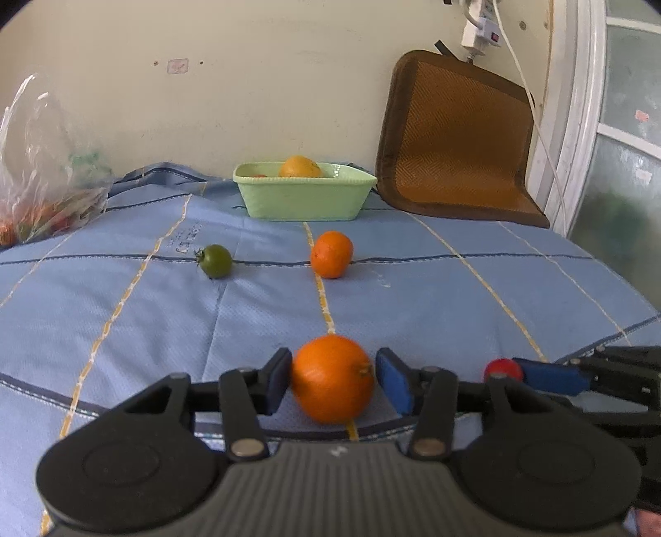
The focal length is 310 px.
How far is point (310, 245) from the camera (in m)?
0.296
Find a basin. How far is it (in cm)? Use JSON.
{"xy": [303, 198], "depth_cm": 32.9}
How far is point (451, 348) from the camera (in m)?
0.190
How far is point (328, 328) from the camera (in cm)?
19.7
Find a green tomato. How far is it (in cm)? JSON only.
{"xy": [215, 261], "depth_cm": 22.0}
